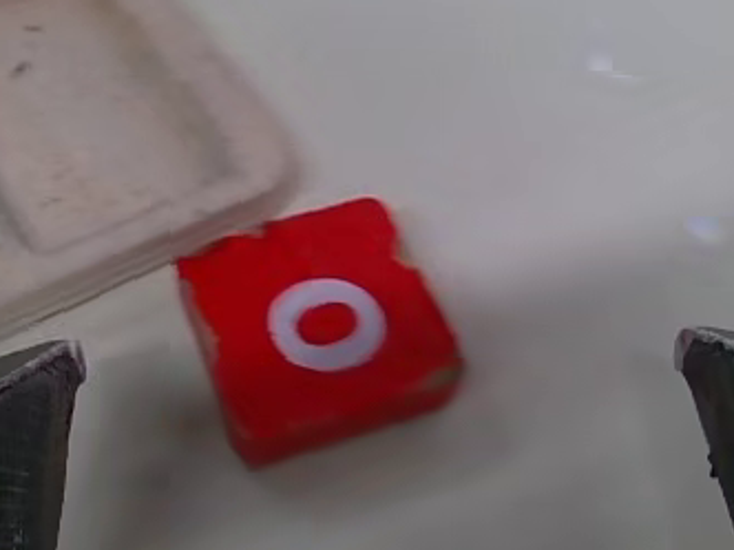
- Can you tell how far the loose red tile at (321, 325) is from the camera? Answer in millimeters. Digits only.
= 112
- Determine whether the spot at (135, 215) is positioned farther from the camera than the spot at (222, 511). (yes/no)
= Yes.
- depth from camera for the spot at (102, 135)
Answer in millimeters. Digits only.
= 134
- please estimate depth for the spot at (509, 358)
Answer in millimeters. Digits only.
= 118
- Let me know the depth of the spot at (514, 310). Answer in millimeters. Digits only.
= 123
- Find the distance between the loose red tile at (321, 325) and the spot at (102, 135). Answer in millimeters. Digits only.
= 50
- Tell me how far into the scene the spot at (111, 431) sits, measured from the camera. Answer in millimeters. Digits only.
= 108
